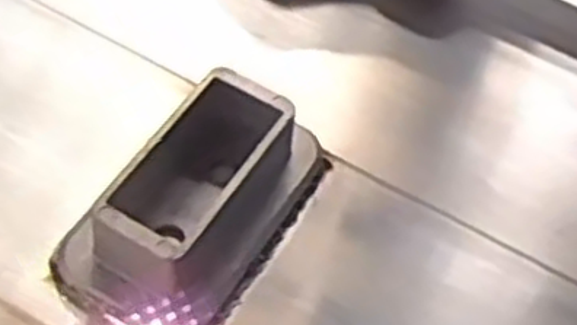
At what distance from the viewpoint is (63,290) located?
31.1cm

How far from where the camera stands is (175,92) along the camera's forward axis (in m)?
0.362

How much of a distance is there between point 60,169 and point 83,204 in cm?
1.7

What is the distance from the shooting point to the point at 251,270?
324 mm

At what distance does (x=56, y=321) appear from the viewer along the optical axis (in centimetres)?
30.6

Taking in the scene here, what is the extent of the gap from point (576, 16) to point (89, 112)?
0.204 m

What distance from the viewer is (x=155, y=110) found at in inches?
14.17

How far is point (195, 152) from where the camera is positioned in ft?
1.133

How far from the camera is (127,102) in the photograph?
1.177 feet

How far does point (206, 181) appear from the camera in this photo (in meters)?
0.341

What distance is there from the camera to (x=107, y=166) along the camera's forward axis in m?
0.344

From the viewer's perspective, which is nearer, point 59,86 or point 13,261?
point 13,261

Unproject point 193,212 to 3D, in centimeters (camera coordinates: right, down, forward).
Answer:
(-3.3, 1.7, 33.0)

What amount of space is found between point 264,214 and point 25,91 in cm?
10.3

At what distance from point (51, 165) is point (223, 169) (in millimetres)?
61

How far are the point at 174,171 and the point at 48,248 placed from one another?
5.2 cm

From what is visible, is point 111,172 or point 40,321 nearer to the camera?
point 40,321

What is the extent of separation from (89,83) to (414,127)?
310 millimetres

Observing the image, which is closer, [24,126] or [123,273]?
[123,273]

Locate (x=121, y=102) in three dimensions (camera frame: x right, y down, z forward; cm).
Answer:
(-6.2, -2.2, 35.9)

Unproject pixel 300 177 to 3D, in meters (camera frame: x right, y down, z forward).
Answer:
(0.004, 0.005, 0.344)
